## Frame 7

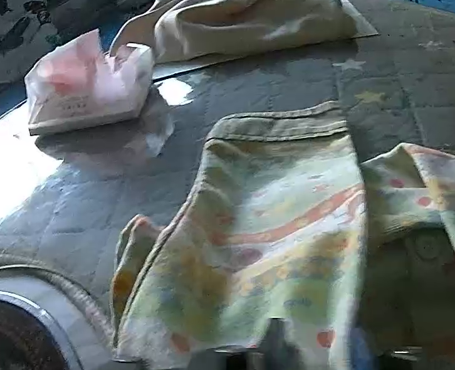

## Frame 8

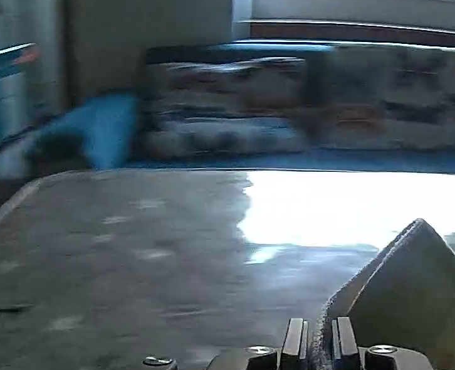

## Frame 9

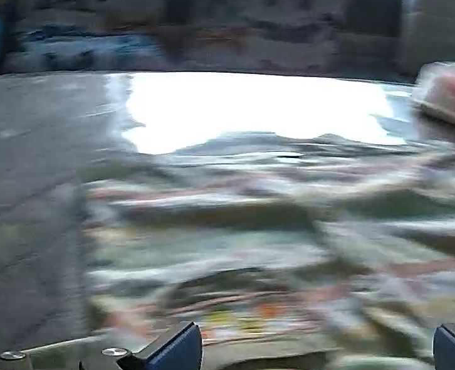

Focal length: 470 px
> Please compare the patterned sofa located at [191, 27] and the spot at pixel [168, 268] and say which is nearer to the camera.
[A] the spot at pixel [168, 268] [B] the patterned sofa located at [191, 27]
A
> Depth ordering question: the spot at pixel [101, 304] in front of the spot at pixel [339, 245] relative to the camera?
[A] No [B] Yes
B
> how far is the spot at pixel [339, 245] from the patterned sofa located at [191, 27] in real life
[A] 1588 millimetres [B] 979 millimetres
A
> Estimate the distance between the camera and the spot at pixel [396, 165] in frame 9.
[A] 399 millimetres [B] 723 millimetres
A
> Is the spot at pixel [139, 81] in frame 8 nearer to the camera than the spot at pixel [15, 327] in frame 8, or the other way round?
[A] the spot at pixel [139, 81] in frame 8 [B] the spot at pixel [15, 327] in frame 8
B
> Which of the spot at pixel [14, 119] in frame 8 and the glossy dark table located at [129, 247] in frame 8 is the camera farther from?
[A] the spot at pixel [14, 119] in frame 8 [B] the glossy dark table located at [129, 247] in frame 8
A
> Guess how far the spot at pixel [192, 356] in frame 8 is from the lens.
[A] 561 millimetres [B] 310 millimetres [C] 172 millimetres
B
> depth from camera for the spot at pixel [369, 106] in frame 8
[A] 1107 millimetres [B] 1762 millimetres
B
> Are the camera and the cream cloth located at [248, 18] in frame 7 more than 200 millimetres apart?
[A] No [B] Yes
B
